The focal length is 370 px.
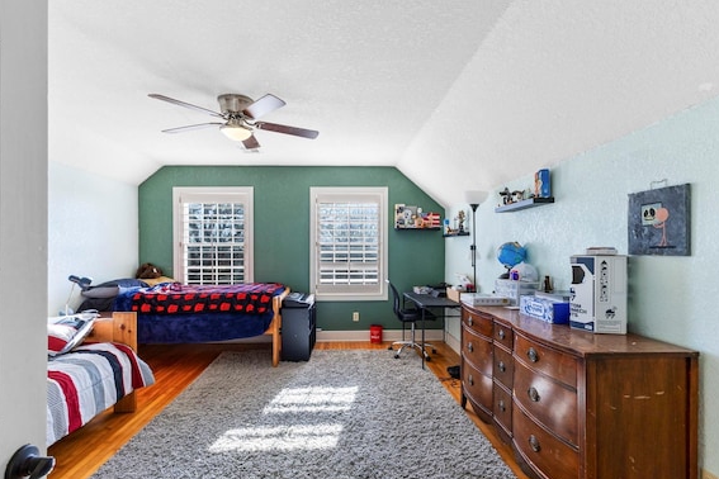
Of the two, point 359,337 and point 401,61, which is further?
point 359,337

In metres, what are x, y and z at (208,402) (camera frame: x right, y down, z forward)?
(-1.24, 1.34, 2.96)

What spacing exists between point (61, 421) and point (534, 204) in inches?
130

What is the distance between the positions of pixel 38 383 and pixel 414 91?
267 cm

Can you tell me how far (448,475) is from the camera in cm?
203

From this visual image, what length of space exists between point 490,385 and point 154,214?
4594 millimetres

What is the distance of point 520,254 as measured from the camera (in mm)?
3006

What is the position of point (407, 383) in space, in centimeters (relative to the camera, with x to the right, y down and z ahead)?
(44, 133, 337)

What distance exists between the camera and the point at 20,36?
23.8 inches

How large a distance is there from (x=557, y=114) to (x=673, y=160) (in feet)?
2.21

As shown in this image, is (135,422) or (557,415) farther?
(135,422)

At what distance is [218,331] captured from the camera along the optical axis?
3.83m

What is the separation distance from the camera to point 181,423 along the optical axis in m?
2.58

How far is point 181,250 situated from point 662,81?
197 inches

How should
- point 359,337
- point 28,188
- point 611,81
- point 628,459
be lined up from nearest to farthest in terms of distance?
point 28,188, point 628,459, point 611,81, point 359,337

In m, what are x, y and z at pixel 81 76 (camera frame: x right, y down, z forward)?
(-1.87, -1.09, 2.46)

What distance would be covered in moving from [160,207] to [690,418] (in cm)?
542

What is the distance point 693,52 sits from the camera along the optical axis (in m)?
1.47

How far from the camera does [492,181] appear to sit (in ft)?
11.5

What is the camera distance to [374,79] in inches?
100

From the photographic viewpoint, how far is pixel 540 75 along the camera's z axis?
2.04 metres

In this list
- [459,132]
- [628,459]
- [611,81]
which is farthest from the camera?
[459,132]
